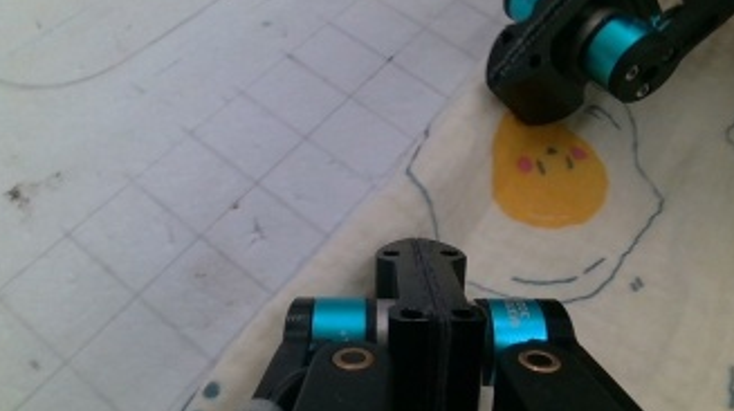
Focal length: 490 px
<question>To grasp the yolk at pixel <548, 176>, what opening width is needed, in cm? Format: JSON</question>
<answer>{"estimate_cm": 3.2}</answer>
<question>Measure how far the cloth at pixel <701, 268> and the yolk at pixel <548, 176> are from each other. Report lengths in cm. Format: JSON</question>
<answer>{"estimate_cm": 4.7}</answer>
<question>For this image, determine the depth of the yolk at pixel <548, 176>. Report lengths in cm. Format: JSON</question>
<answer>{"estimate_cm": 12.8}</answer>
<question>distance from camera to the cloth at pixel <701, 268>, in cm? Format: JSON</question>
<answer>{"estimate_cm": 12.7}</answer>
